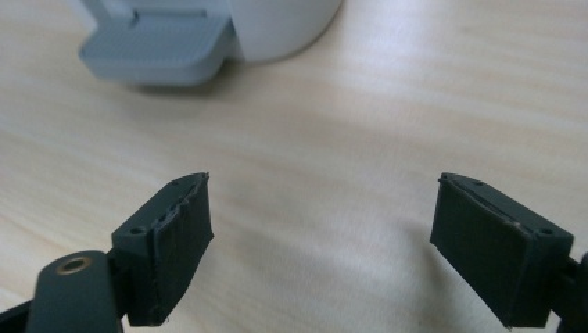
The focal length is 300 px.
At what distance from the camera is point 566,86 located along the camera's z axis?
0.143 m

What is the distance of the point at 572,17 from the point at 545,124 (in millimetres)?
83

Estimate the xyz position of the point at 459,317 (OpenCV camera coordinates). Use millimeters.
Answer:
(55, 50, 99)

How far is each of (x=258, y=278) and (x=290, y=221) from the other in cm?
2.5

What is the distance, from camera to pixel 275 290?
10.9 cm

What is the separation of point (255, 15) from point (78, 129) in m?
0.110

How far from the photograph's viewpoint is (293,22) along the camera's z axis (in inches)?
5.94

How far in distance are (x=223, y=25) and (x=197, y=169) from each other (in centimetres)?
6.7

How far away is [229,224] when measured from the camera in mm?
124

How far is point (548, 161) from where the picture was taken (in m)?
0.125

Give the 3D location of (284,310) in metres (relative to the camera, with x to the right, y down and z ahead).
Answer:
(-0.003, 0.050, 0.105)

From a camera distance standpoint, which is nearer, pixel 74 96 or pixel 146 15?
pixel 146 15

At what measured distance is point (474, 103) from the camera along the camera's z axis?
14.3 cm

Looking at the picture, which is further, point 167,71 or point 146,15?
point 146,15

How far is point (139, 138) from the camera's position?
0.151 m

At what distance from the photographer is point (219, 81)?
0.167 metres

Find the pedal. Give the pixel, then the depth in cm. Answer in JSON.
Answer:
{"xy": [164, 47], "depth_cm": 13.1}

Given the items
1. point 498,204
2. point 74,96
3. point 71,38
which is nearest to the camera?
point 498,204
